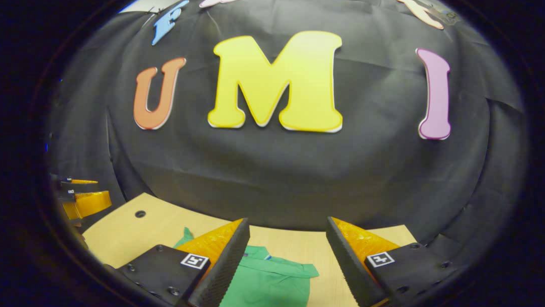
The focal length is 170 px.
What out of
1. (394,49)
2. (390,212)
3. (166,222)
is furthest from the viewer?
(166,222)

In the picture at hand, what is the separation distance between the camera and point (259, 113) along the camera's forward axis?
387 mm

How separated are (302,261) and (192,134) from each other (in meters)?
0.512

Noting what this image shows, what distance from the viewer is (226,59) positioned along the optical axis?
14.54 inches

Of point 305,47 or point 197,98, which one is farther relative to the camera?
point 197,98

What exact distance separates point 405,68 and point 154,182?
3.213ft

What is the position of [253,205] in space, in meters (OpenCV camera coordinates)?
(-0.061, 0.179, 0.465)

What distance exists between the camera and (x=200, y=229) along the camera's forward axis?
1.465 ft

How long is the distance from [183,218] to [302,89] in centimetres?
61.5

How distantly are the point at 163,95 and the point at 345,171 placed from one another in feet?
2.075

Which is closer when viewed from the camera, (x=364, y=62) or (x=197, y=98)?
(x=364, y=62)

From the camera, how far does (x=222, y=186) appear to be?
0.463m

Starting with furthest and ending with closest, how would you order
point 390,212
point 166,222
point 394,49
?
point 166,222 > point 390,212 > point 394,49

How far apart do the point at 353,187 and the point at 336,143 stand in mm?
147

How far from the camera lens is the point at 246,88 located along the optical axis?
37.9cm

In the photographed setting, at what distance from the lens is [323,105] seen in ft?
1.148

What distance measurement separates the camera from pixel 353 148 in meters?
0.355

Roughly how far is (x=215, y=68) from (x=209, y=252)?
1.557ft

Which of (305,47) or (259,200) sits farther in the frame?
(259,200)

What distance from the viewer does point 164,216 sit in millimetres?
474

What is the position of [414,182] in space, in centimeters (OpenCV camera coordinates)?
(42.1, 10.4, 33.7)

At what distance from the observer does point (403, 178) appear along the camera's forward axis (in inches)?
13.49

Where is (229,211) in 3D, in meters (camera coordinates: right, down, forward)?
(-0.146, 0.217, 0.494)
